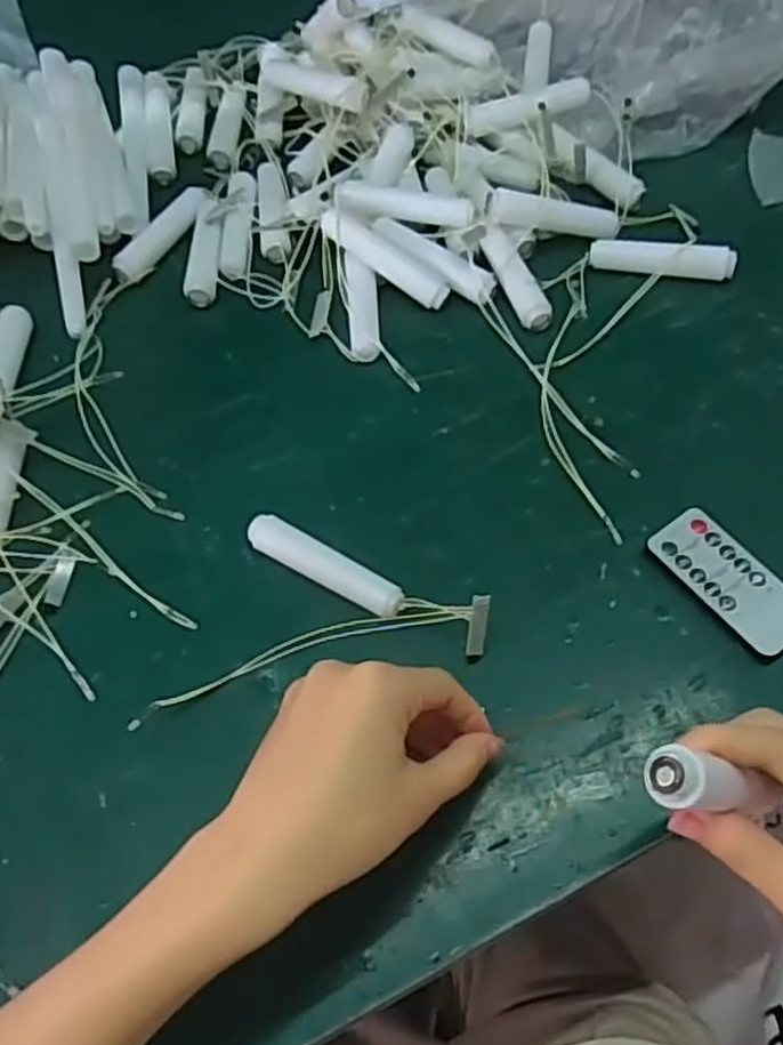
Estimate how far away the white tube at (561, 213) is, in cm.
51.3
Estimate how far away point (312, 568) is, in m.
0.38
